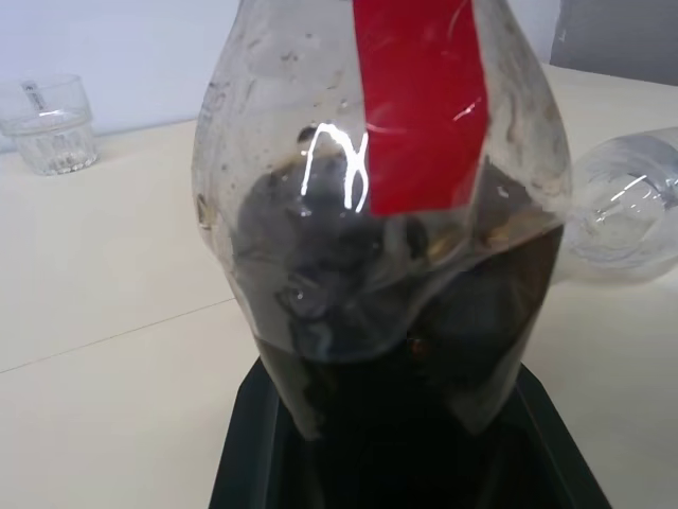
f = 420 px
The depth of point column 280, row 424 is 61 millimetres.
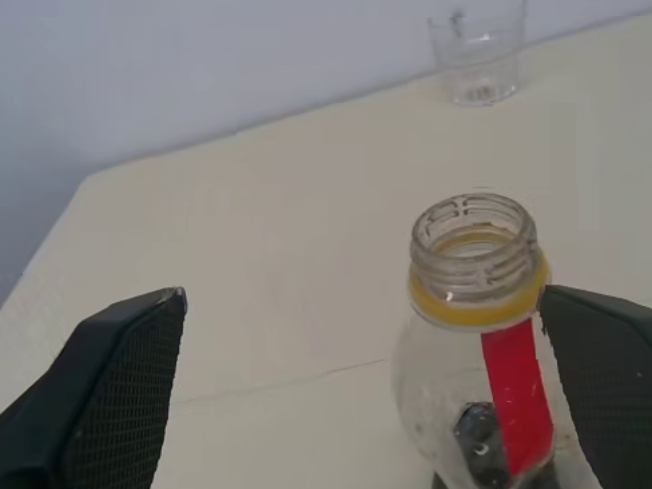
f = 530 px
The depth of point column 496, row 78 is 492 millimetres.
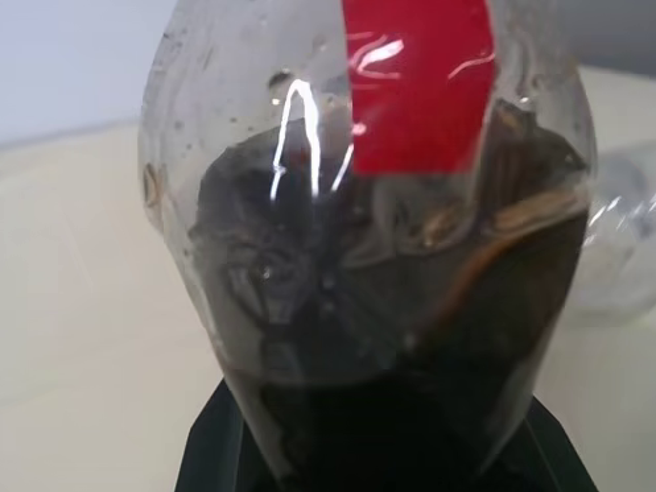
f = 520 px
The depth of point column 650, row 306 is 248 millimetres.
